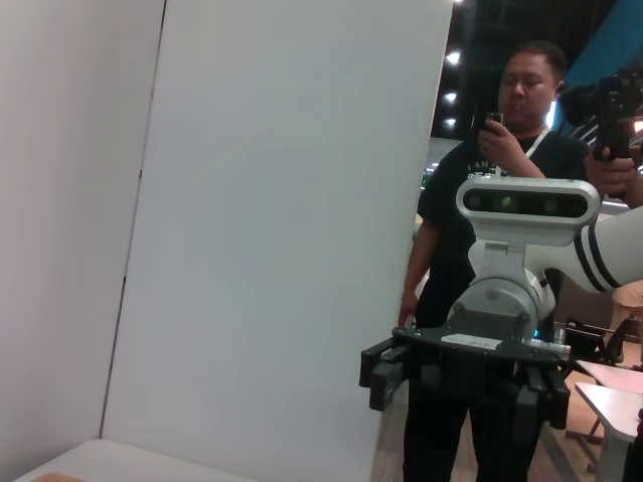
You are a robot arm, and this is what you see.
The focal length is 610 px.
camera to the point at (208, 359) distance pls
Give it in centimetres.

Around 84.9 cm.

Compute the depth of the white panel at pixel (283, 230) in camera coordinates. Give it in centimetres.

Around 81.3 cm.

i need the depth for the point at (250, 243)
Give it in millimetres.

Around 827 mm.

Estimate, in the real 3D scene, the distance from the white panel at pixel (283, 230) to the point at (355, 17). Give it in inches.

Straight line: 11.3 in.

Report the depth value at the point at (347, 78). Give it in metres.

I'd estimate 0.783 m.

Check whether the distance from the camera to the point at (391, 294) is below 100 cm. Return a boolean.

true

